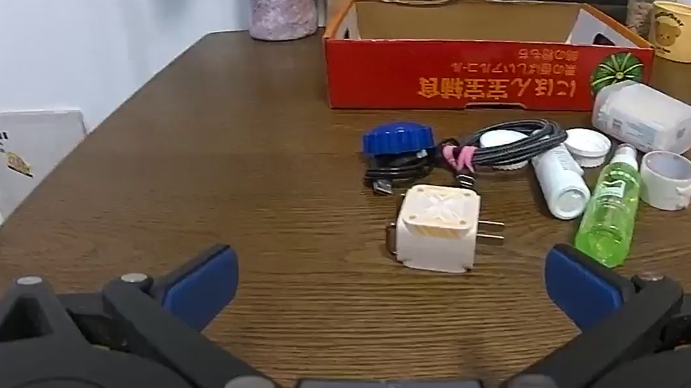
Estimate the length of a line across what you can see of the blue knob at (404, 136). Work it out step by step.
Real size ~ 5.3 cm
Edge pixels: (362, 142), (432, 133)
Size in the image = sqrt((432 - 362)**2 + (142 - 133)**2) = 71 px
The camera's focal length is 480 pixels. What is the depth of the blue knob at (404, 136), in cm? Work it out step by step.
Depth = focal length * real size / size in the image = 480 * 5.3 / 71 = 35.8 cm
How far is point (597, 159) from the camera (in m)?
0.36
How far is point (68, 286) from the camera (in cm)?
23.7
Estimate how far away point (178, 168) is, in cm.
37.2
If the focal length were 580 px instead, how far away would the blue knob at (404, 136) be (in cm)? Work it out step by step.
Depth = focal length * real size / size in the image = 580 * 5.3 / 71 = 43.3 cm
